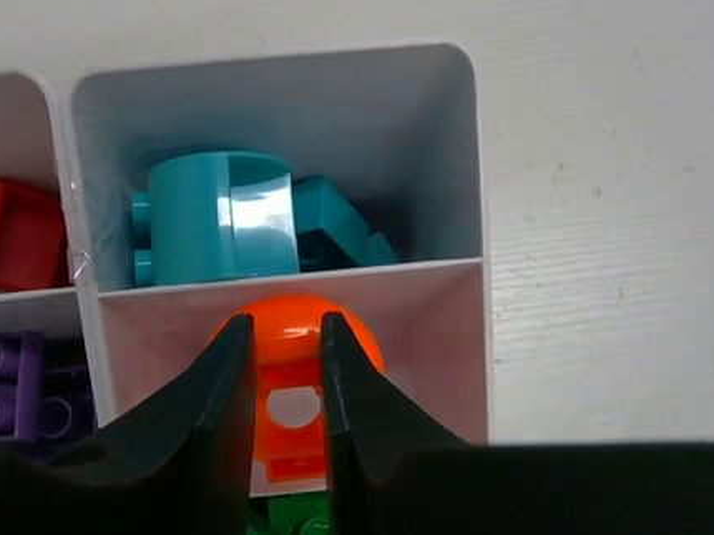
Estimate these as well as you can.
Prompt: In terms of distance to the camera, which is greater: the surface at 384,381 or the surface at 216,311?
Response: the surface at 216,311

Prompt: In terms of distance to the camera, which is greater: the surface at 523,417 or the surface at 269,490?
Response: the surface at 523,417

Prompt: In terms of distance to the camera, which is greater: the surface at 88,181 or the surface at 30,417?
Response: the surface at 30,417

Prompt: Depth reading at the surface at 532,150?
Response: 11.4in

Prompt: In three-dimensional space, how far apart are the surface at 523,417 and the surface at 88,181?
Response: 7.4in

